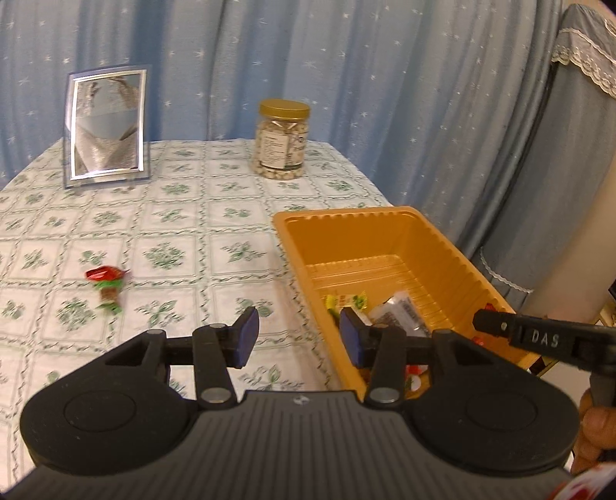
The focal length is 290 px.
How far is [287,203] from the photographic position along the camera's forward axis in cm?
46.2

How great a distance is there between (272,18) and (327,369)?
0.78 meters

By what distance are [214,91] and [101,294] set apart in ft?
1.87

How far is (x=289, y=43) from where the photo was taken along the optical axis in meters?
0.61

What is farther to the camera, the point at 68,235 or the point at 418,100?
the point at 418,100

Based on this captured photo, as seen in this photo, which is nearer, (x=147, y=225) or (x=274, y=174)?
(x=147, y=225)

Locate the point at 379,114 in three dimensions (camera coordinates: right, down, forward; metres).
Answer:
(0.255, -0.416, 0.840)

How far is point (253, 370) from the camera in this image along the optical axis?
23.3cm

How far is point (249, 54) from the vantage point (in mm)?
621

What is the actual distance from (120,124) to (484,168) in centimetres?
124.9

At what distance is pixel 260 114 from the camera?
483 mm

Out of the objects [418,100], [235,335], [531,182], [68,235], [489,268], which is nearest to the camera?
[235,335]

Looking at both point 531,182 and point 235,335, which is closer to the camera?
point 235,335

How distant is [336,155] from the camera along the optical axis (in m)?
0.69

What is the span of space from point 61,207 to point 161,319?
30.9 cm

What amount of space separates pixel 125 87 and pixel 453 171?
1187 mm

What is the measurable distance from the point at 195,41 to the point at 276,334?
63.9 centimetres

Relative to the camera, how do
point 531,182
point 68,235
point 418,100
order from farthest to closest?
point 531,182 > point 418,100 > point 68,235

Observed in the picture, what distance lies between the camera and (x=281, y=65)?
25.98 inches

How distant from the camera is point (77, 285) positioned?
0.26 m

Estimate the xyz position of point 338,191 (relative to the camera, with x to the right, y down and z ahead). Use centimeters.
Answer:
(7.0, -9.5, 52.1)

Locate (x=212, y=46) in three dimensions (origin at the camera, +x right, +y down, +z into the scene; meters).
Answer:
(-0.209, -0.468, 0.546)

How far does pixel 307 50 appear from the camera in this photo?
0.62 metres
